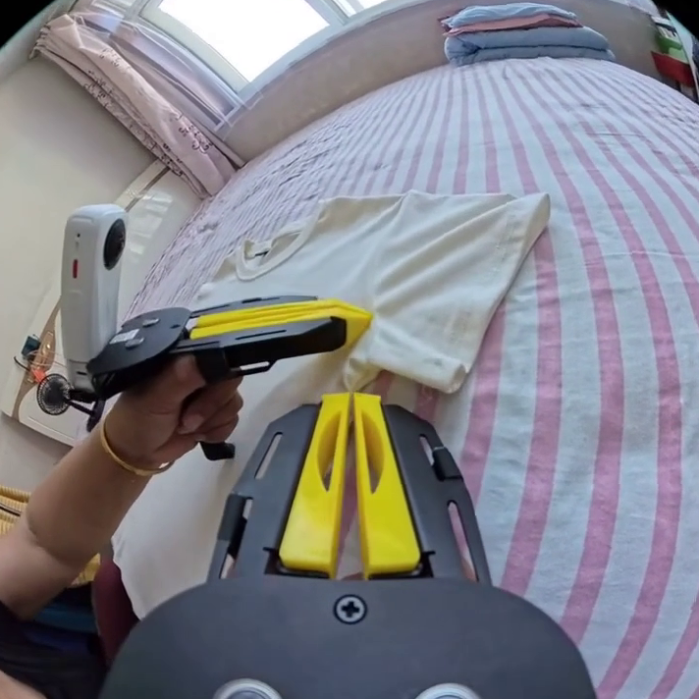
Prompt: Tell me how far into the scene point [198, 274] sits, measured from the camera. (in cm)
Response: 86.6 cm

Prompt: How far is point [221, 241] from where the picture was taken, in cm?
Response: 90.7 cm

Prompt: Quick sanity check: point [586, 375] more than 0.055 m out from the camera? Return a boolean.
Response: True

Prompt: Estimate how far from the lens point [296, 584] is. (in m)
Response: 0.041 m

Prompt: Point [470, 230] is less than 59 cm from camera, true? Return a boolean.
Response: True

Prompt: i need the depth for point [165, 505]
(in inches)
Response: 12.5 in

